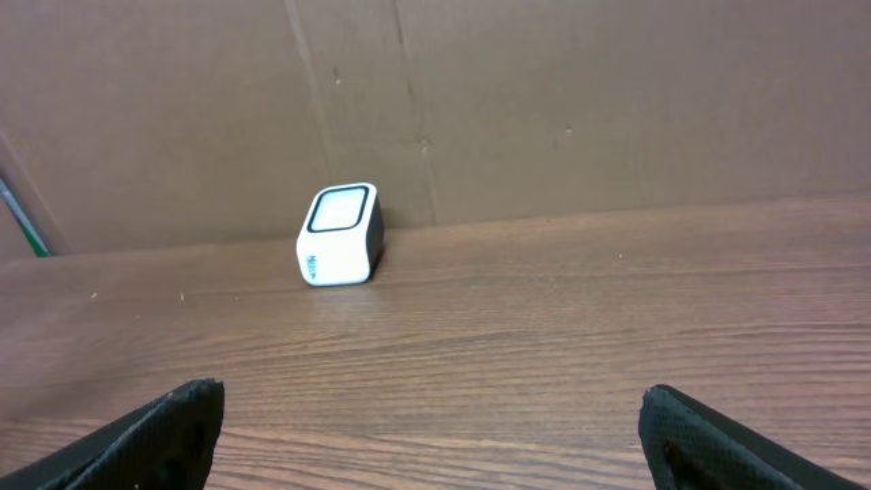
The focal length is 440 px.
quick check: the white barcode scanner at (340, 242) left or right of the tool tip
left
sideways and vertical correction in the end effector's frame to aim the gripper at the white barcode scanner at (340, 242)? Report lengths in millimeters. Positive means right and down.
[-109, 143]
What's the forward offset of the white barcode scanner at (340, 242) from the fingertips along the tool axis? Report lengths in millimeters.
398
